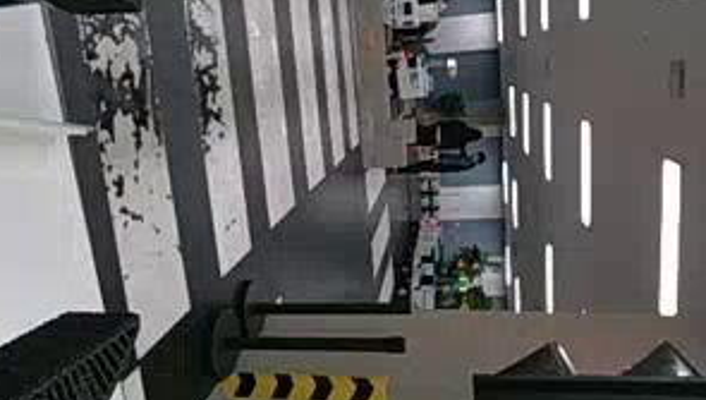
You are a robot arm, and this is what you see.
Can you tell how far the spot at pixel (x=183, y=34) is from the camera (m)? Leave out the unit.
2.24
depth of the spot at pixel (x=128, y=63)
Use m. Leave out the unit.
1.83
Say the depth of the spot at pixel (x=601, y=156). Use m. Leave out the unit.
5.52
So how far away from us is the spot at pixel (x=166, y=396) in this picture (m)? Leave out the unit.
2.07
